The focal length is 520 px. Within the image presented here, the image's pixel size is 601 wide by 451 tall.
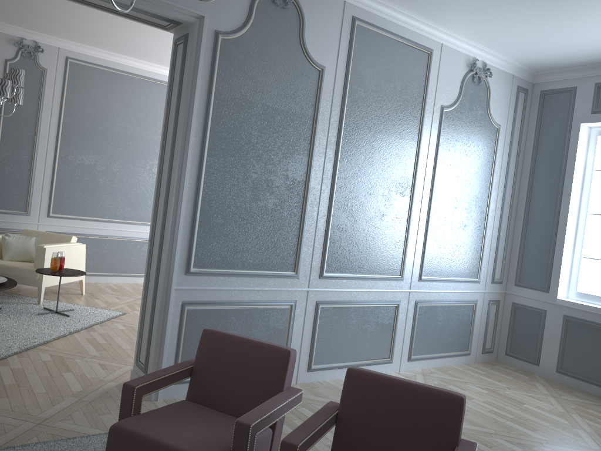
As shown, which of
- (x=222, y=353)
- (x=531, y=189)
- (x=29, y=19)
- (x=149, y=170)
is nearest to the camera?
(x=222, y=353)

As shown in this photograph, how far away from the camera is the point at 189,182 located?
119 inches

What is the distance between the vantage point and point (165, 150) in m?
3.16

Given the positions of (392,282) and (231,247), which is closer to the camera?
(231,247)

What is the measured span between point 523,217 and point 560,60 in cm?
143

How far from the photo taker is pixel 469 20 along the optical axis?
3.84 m

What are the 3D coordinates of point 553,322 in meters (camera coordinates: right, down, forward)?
(2.23, 0.93, 4.57)

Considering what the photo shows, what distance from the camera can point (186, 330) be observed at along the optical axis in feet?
10.2

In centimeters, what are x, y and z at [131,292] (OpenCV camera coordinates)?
(-196, 88, 602)

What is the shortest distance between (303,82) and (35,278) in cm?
323

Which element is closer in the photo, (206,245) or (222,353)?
(222,353)

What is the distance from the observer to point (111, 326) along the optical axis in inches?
176

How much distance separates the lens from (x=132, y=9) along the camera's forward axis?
9.33ft

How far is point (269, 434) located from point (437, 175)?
281 cm

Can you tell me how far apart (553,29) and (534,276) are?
7.07 ft

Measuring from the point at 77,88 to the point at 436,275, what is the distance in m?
4.51

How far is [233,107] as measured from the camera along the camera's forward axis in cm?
315

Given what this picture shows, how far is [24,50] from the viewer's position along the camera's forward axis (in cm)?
565

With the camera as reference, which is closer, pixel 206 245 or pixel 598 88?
pixel 206 245

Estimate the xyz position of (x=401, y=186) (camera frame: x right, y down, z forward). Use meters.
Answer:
(0.78, -0.23, 4.04)

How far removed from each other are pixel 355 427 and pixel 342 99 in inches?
91.4

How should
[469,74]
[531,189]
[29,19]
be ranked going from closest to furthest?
[469,74] < [531,189] < [29,19]

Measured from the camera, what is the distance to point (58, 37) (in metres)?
5.74
